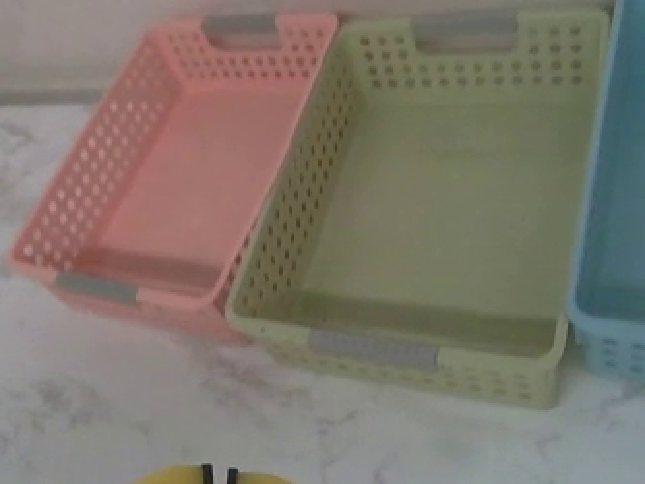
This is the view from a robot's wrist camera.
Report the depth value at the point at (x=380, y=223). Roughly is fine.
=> 62 cm
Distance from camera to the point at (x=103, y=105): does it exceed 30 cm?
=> yes
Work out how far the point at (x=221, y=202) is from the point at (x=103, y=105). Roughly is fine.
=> 14 cm
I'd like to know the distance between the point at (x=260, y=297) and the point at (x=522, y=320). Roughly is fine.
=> 18 cm
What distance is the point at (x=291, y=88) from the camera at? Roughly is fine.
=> 73 cm
